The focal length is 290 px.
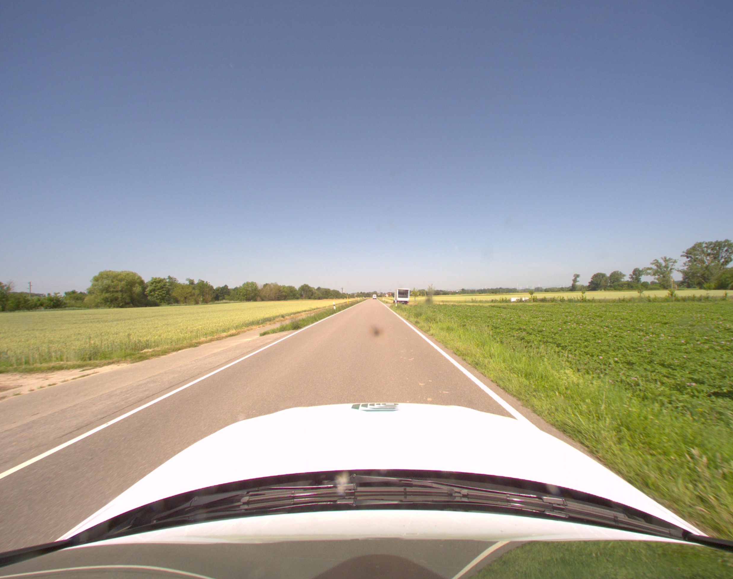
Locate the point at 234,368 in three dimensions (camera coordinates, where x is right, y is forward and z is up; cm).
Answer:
(-305, 672, -181)

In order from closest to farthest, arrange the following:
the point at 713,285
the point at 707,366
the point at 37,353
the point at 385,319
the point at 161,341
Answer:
the point at 707,366 → the point at 37,353 → the point at 161,341 → the point at 385,319 → the point at 713,285

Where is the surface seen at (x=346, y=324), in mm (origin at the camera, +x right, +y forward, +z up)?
(-1095, 15804, -1886)

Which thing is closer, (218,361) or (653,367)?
(653,367)

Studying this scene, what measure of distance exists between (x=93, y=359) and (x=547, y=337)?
16168mm

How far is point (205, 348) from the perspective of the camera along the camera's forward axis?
1161 centimetres

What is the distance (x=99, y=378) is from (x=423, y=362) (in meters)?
8.25

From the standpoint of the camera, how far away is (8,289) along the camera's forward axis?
79779 millimetres

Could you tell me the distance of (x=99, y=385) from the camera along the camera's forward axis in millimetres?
6784

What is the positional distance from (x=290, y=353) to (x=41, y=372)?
789 centimetres

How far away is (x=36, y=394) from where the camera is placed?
6.48m

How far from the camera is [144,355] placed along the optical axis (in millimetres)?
10159

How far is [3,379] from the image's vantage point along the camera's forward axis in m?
8.34

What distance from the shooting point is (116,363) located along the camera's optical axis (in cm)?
948

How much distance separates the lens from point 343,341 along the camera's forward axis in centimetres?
968

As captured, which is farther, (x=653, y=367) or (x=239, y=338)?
(x=239, y=338)

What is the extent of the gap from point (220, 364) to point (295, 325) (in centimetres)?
755

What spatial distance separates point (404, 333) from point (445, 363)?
188 inches

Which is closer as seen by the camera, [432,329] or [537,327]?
[432,329]

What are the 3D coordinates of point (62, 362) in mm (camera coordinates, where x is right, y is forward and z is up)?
(-10153, 9810, -2418)

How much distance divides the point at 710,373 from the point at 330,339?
8.92 m

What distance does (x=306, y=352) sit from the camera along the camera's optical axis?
26.6ft

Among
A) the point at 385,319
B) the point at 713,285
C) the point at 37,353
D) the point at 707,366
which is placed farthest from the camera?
the point at 713,285
